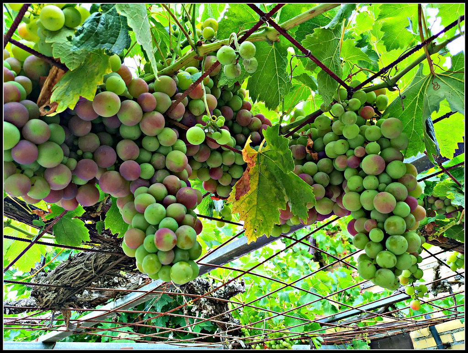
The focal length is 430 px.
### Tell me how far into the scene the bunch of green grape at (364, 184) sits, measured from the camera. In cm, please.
35.9

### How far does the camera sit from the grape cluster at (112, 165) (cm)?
32.6

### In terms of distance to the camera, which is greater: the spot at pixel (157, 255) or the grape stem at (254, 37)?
grape stem at (254, 37)

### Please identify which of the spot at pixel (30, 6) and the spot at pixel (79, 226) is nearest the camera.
spot at pixel (30, 6)

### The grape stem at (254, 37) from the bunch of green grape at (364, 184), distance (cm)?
15.3

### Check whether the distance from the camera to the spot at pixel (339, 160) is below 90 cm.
Yes

